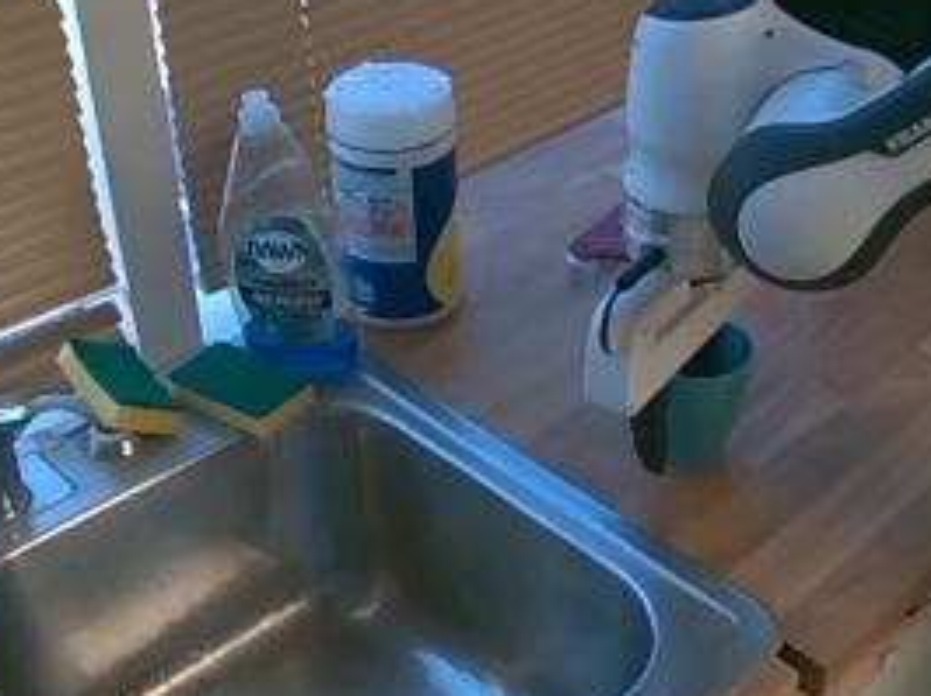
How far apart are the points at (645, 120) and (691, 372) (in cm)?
24.5
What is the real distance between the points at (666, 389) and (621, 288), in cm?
12.2
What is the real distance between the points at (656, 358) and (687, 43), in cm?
21.0
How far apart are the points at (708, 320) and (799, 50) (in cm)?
21.8
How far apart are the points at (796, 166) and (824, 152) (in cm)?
1.6
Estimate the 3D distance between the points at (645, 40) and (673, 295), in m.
0.17
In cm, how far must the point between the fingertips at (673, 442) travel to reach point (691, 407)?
3.1
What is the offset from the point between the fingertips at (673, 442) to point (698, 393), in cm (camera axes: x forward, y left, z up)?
0.4, -1.8, 3.5
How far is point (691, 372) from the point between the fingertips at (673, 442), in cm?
5.3
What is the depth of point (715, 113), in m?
0.84
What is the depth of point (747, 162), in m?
0.76
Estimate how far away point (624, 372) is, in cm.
88.4
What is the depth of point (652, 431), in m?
0.97
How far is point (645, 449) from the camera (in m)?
0.99
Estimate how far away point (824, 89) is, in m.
0.80
